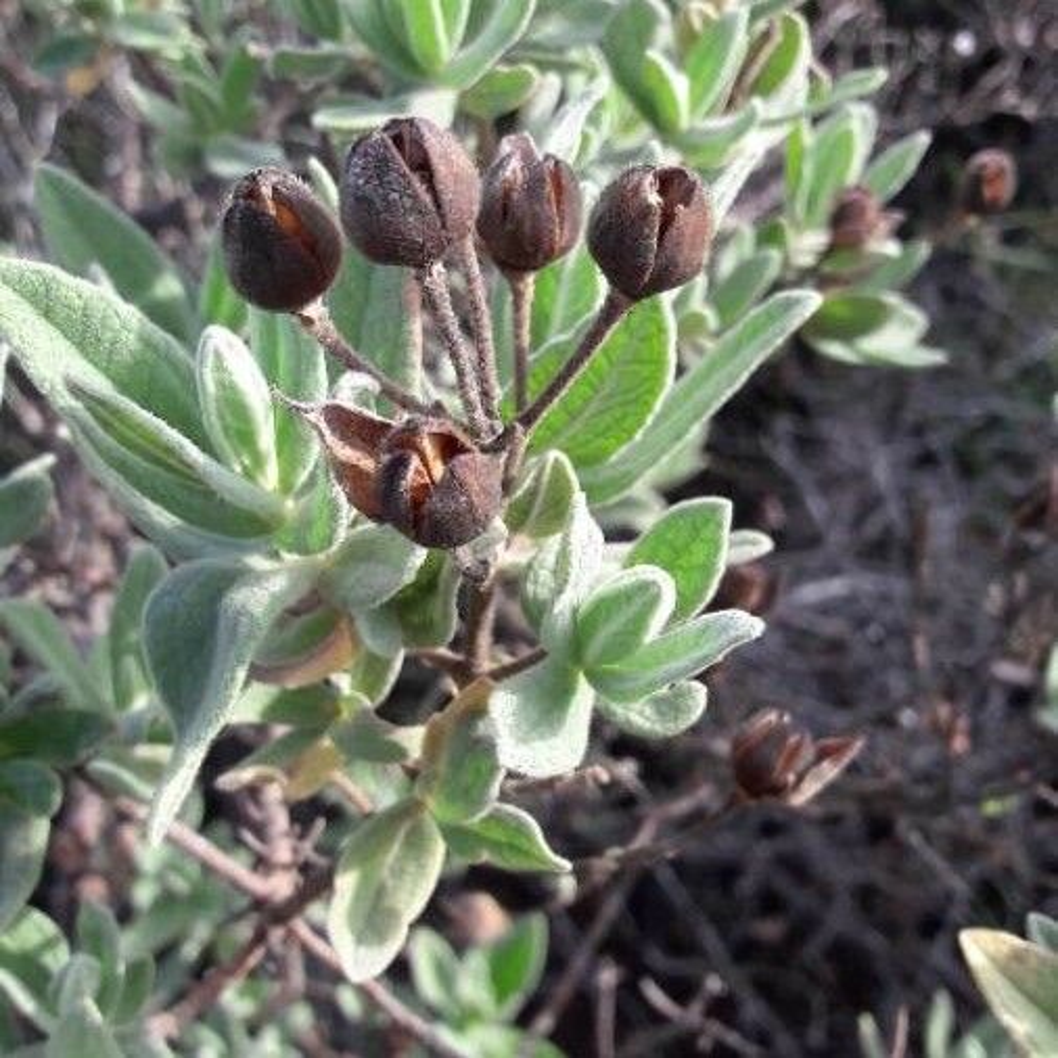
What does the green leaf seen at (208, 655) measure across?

Roughly 0.7 centimetres.

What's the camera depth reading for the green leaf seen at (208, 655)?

Maybe 17.1 centimetres.

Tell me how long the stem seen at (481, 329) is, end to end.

close to 1.3 centimetres

